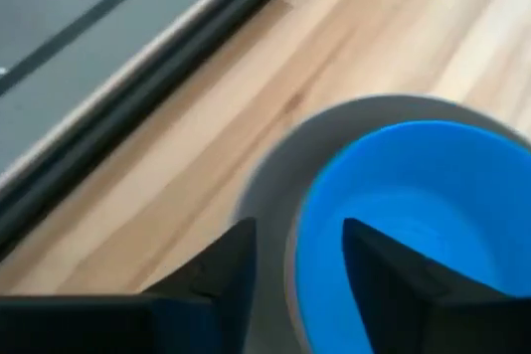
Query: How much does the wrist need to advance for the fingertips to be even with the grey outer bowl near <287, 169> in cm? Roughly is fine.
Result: 3 centimetres along the approach axis.
